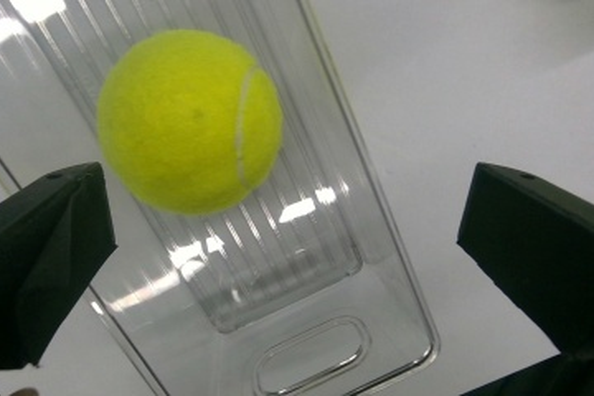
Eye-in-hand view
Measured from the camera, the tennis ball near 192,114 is 4.2 in away.
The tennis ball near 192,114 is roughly 2.4 in across.
